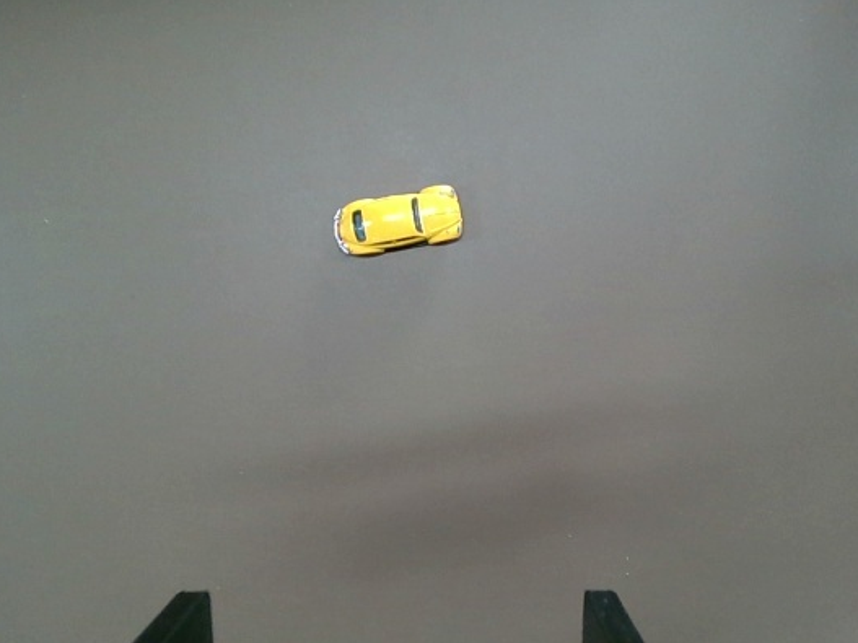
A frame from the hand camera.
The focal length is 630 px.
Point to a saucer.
I don't see the saucer anywhere in the frame.
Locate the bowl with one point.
No bowl in view, so I can't say.
